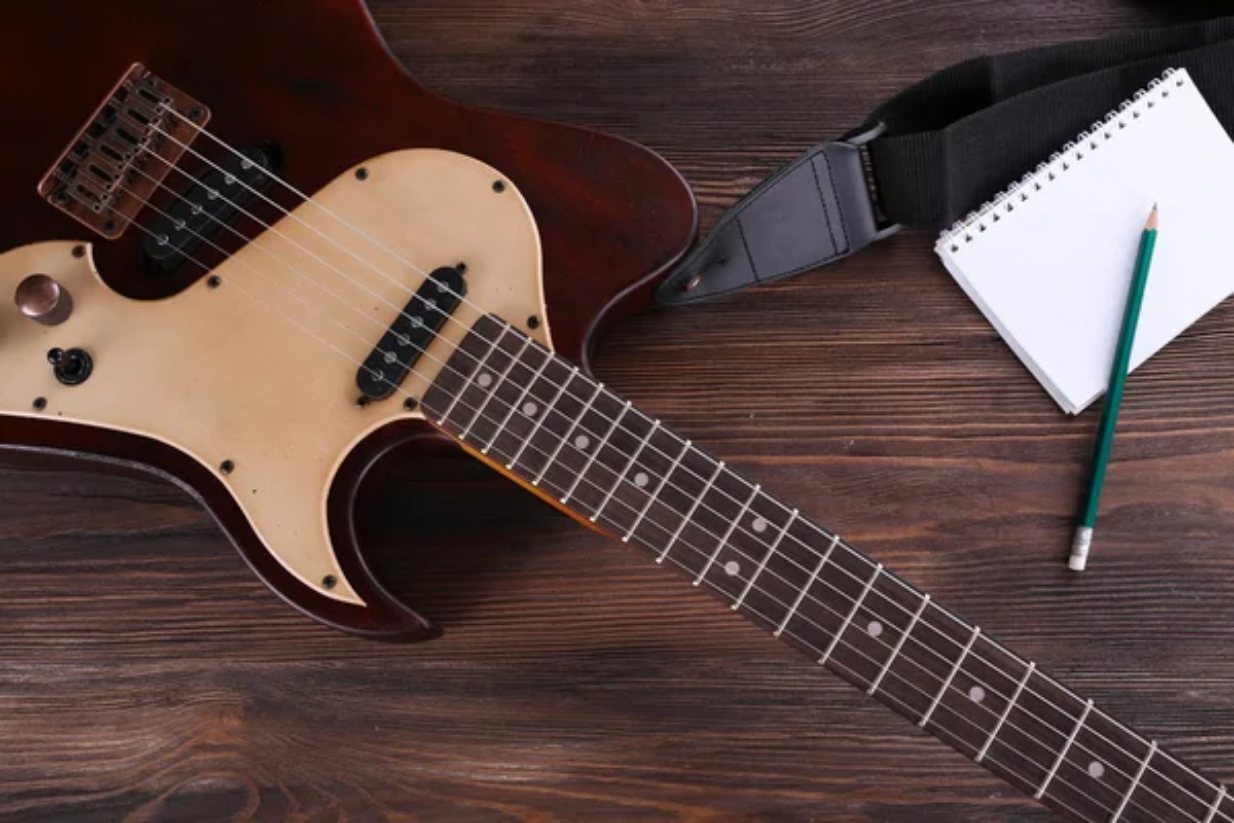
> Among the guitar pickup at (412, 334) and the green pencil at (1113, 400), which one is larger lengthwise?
the green pencil
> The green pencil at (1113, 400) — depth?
0.814m
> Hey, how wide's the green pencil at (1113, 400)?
0.008m
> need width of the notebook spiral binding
0.011m
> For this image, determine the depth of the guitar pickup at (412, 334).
0.762m
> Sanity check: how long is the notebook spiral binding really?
0.153m
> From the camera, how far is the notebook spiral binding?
0.836m
